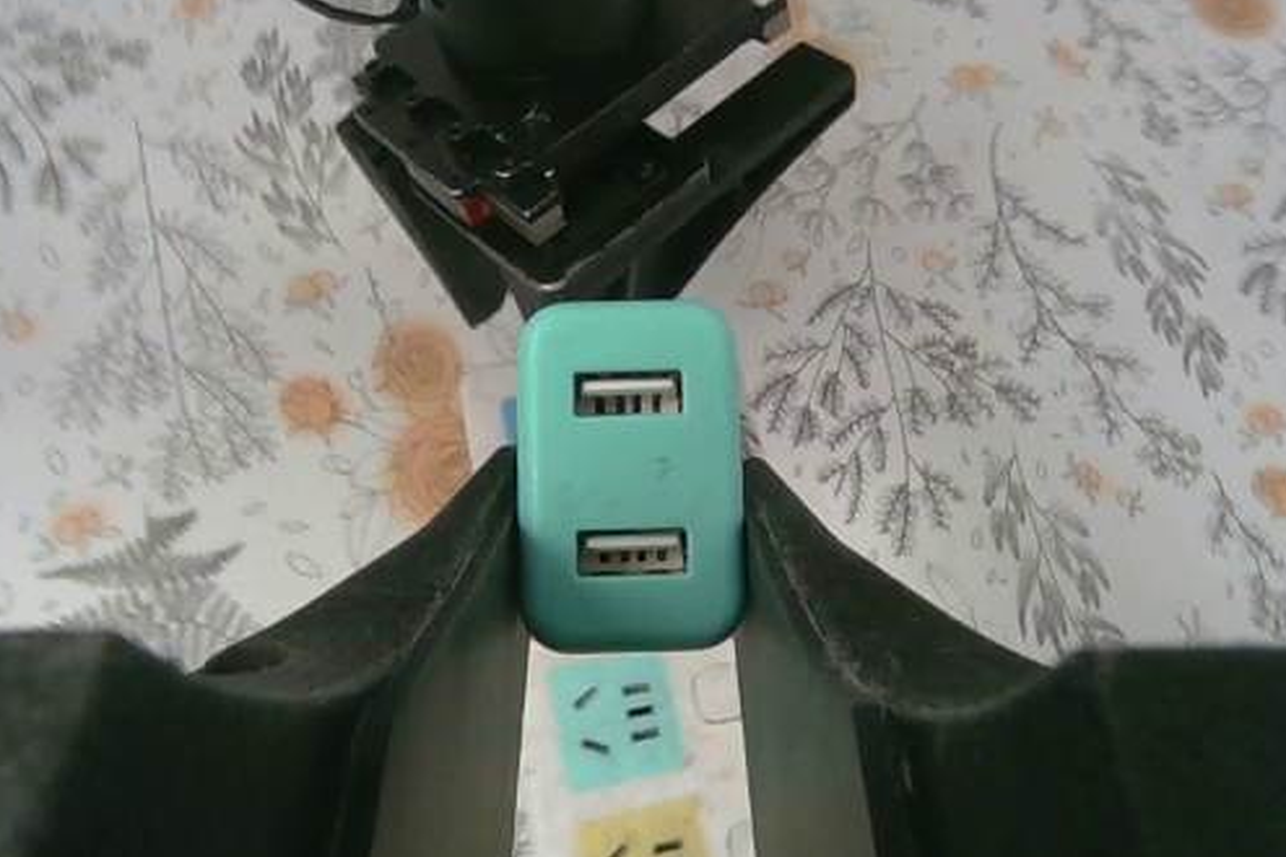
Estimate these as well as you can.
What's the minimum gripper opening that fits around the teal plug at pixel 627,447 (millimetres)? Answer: About 25 millimetres.
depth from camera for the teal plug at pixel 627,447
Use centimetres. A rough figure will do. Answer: Close to 12 centimetres.
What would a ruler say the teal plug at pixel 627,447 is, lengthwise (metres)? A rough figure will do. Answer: Looks like 0.04 metres.
